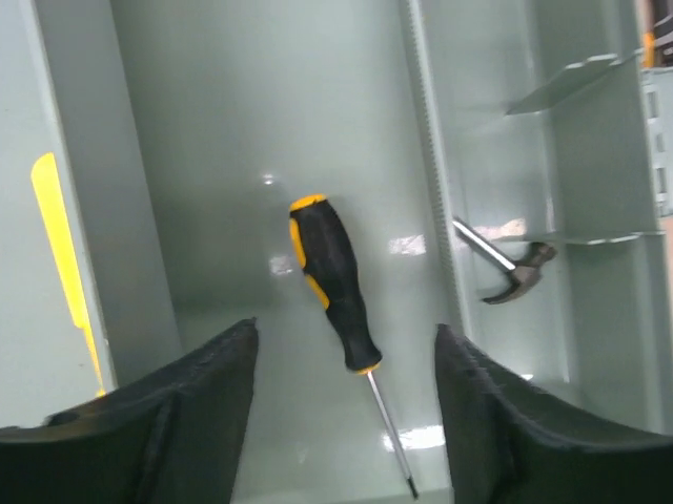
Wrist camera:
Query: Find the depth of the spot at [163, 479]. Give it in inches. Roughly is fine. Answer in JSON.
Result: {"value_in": 3}
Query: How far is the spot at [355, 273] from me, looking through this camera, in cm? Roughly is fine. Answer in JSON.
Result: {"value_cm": 22}
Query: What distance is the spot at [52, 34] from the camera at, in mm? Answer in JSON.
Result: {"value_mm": 126}
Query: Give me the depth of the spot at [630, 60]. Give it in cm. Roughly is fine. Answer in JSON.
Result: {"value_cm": 24}
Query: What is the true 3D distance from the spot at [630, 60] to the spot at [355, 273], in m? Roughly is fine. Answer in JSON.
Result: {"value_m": 0.20}
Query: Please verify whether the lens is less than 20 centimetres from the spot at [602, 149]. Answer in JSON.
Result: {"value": false}
